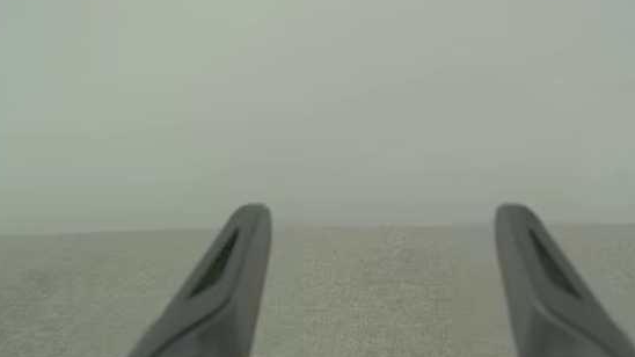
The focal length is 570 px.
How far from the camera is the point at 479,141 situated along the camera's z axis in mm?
620

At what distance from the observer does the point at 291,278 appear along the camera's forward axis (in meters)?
0.422

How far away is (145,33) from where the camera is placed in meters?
0.671

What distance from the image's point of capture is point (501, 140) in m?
0.612

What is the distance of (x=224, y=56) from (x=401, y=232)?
0.305m

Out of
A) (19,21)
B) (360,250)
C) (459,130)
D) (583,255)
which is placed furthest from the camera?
(19,21)

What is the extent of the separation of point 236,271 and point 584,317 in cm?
5.3

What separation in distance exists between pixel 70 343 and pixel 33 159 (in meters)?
0.474

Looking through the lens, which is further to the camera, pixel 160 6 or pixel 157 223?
pixel 157 223

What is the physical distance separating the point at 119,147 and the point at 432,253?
466mm

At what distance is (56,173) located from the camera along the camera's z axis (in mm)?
786

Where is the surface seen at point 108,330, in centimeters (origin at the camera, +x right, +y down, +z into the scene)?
(-13.9, 10.2, 39.0)

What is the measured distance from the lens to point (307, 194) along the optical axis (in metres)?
0.700

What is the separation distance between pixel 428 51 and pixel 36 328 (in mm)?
435

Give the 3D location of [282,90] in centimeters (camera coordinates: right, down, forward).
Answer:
(-4.0, -10.0, 65.6)

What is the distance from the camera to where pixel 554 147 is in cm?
60.0

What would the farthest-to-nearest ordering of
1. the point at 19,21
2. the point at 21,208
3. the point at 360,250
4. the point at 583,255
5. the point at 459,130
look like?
the point at 21,208 > the point at 19,21 > the point at 459,130 > the point at 360,250 > the point at 583,255

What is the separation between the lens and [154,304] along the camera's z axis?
1.360 feet

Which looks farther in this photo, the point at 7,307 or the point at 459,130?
the point at 459,130

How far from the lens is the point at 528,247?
92 millimetres

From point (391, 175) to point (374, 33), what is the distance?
16.5 cm

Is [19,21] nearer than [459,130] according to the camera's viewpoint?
No

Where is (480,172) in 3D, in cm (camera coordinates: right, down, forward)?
(18.5, -0.8, 63.3)
